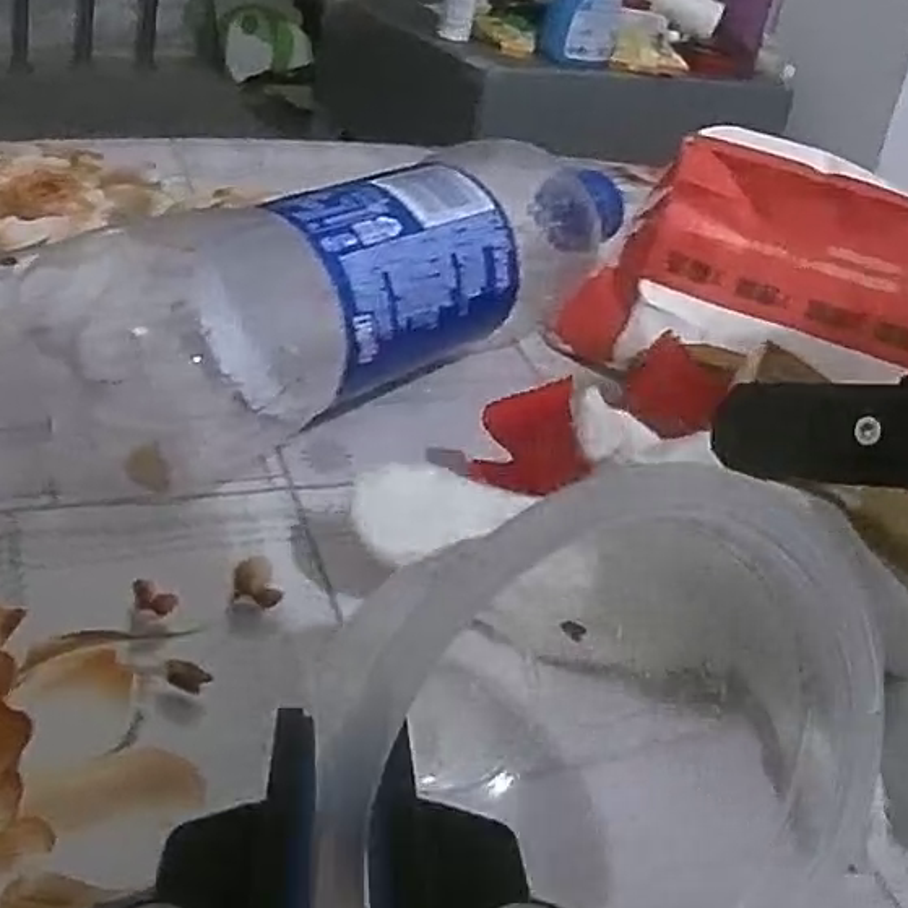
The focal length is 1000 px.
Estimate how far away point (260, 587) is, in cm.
23.8
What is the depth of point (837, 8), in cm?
119.3
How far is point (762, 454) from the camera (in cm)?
18.4
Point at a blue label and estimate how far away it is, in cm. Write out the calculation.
Position in the image: (415, 249)
Opposite edges: (376, 179), (444, 360)
Size in the image = √((444 − 376)² + (360 − 179)²) = 193 px
True size ≈ 5.5 cm
Depth = focal length × true size ÷ size in the image = 1000 × 5.5 ÷ 193 = 28.5 cm
